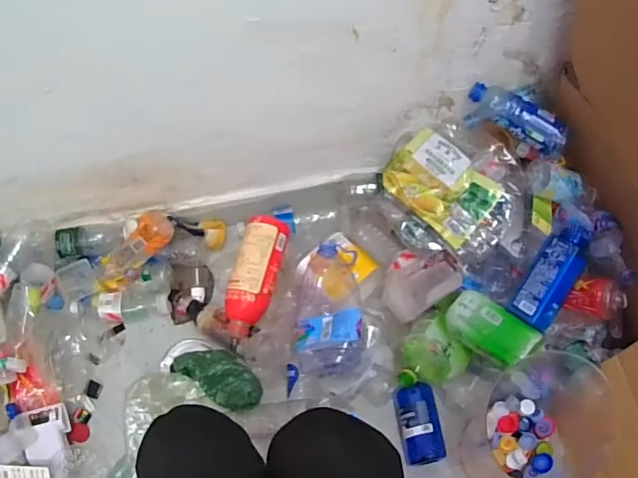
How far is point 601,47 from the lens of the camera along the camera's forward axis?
68.1 cm

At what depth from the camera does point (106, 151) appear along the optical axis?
0.881 meters

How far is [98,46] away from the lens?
2.289ft

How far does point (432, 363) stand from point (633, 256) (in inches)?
15.72

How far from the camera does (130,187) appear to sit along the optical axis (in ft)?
3.220

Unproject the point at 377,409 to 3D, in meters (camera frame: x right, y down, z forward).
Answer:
(0.107, 0.313, 0.955)

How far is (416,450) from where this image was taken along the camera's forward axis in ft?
2.859

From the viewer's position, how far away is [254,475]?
496 mm

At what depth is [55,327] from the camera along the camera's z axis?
38.56 inches

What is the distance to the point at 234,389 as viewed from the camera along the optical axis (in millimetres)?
912

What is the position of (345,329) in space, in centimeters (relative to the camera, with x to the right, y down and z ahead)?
(4.2, 14.3, 85.0)

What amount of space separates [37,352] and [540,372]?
91.8cm

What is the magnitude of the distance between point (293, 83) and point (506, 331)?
0.531 metres

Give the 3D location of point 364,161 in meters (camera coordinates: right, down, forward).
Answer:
(0.089, -0.152, 1.054)

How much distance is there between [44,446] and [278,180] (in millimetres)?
674

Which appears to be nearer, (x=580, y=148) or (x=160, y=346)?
(x=580, y=148)

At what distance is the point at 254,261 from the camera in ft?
3.123

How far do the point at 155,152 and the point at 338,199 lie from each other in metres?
0.397

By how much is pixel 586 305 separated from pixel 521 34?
0.482 metres
